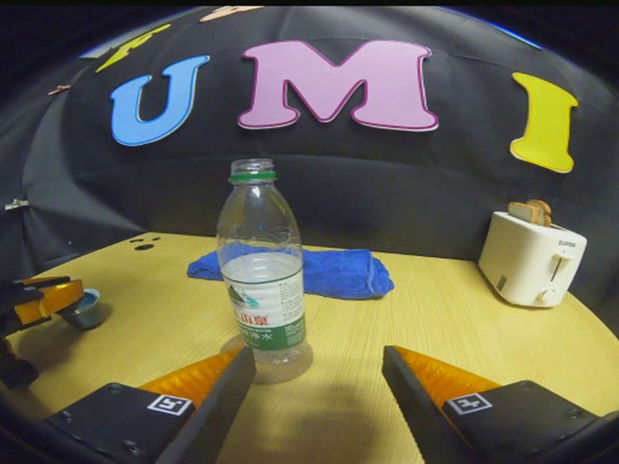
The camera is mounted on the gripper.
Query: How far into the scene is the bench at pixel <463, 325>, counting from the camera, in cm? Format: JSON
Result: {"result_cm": 28.3}
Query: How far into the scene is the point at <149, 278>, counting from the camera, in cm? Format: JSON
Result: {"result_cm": 41.1}
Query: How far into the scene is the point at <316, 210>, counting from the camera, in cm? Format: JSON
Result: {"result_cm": 53.8}
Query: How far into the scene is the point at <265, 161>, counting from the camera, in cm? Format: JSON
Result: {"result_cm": 17.8}
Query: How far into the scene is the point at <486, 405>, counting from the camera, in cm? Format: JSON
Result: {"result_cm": 5.4}
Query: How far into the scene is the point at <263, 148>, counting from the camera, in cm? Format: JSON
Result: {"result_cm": 49.3}
